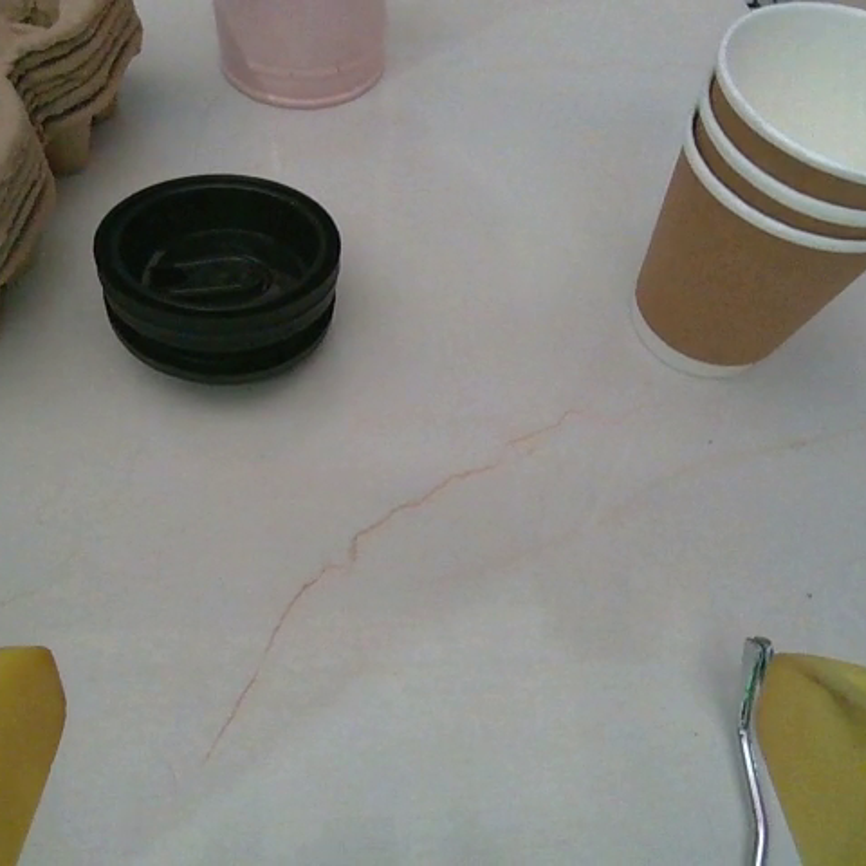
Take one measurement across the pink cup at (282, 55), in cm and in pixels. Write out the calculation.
Physical span ≈ 8.7 cm
Edges: (221, 55), (385, 55)
Span in the image = 385 - 221 = 164 px
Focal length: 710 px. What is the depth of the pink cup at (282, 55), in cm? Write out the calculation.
Distance = focal length · physical span / span in the image = 710 · 8.7 / 164 = 37.7 cm
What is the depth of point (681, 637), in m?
0.247
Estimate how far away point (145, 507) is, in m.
0.257
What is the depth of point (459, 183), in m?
0.357
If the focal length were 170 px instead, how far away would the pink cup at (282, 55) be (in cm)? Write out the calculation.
Distance = focal length · physical span / span in the image = 170 · 8.7 / 164 = 9.0 cm
